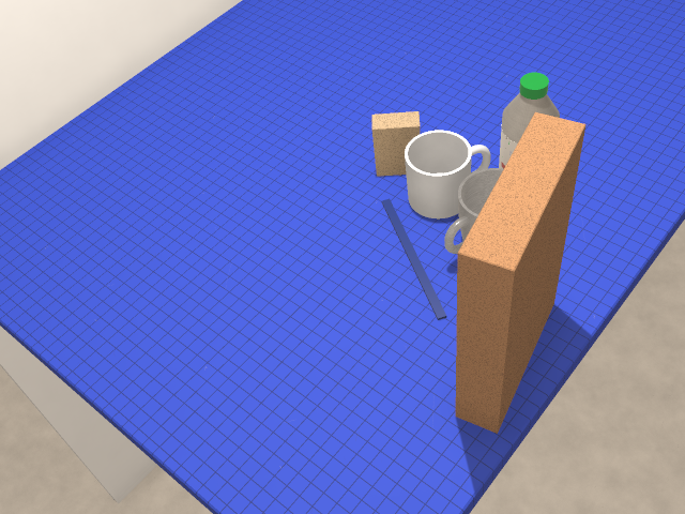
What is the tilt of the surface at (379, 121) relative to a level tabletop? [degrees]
0°
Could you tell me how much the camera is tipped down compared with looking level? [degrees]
50°
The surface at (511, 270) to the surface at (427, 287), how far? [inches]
12 in
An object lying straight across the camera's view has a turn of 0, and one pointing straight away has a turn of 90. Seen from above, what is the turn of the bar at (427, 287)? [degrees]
73°
